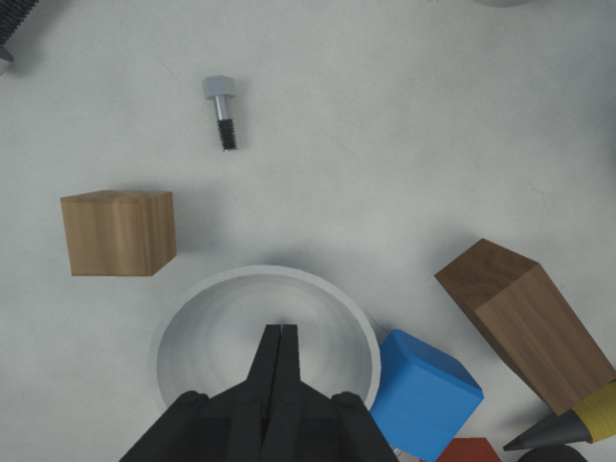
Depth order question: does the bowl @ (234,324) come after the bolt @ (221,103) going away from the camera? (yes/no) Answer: yes
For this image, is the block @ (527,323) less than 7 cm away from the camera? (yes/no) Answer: no
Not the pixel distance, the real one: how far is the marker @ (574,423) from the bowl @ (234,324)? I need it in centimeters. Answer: 14.9
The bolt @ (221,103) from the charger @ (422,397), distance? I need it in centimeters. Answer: 12.4
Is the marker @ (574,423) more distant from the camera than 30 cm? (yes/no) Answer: no
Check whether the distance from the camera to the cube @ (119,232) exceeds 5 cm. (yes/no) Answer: yes
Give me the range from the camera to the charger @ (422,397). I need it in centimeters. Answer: 11.6
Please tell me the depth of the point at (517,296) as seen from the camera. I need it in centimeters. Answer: 10.1
